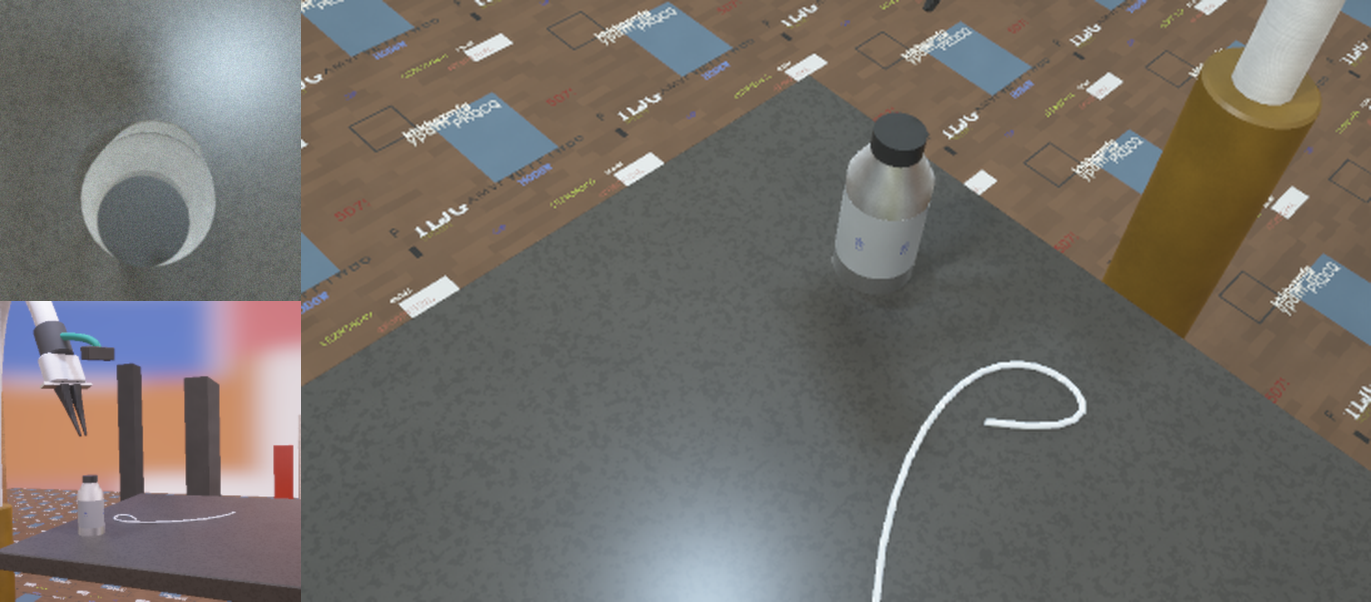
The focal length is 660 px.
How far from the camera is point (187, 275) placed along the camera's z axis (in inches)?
12.95

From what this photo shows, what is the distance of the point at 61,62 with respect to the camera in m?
0.319

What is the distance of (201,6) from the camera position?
313 millimetres

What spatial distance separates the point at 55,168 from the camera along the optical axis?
0.325 metres

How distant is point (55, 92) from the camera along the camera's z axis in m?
0.321

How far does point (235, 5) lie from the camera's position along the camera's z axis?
313mm

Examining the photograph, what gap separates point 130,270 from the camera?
0.330 m

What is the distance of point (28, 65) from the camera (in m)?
0.320
